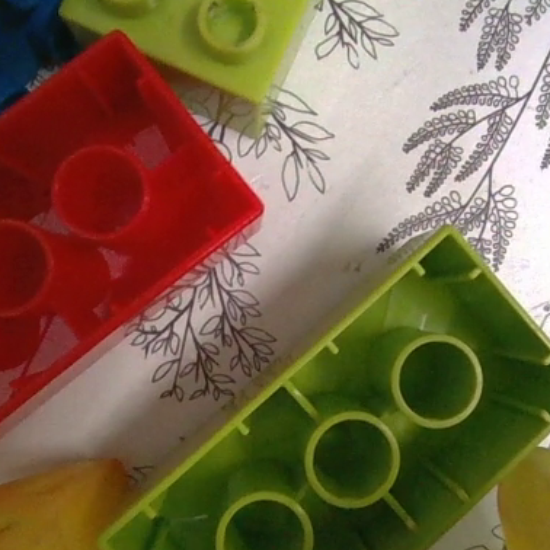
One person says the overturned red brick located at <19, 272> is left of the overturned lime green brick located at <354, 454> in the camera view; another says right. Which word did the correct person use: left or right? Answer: left
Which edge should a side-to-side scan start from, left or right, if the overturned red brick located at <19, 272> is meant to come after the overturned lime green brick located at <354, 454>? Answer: right
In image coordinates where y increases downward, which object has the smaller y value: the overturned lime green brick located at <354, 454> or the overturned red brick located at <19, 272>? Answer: the overturned red brick
